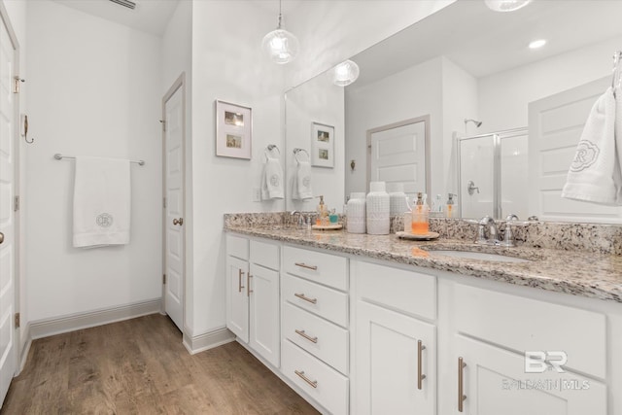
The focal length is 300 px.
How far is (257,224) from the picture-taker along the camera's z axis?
2381 millimetres

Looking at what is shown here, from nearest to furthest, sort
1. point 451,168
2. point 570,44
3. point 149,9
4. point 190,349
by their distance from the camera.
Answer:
point 570,44
point 451,168
point 190,349
point 149,9

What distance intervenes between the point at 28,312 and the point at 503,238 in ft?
10.4

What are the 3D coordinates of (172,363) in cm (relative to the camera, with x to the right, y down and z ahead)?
(-89, 100, 195)

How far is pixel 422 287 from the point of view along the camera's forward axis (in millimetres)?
950

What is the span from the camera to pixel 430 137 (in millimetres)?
1574

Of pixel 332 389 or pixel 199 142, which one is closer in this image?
pixel 332 389

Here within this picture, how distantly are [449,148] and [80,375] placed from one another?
246 cm

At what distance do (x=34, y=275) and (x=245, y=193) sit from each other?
1.73 meters

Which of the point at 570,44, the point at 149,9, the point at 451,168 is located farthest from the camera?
the point at 149,9

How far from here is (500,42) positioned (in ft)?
4.37

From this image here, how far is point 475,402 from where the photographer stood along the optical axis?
0.83 metres

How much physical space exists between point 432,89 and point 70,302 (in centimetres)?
307

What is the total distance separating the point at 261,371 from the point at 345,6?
8.02ft

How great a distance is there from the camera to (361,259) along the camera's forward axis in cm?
116

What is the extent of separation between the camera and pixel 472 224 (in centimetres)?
141

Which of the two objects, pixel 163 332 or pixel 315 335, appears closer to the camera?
pixel 315 335

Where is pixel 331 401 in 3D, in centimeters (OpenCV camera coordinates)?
(9, 83, 129)

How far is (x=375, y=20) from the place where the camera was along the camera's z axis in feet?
6.11

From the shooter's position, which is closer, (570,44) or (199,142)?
(570,44)

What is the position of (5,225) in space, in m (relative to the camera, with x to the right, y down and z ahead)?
(-1.58, 0.10, 1.56)

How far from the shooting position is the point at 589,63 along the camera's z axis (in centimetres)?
109

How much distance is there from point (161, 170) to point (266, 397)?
7.24 ft
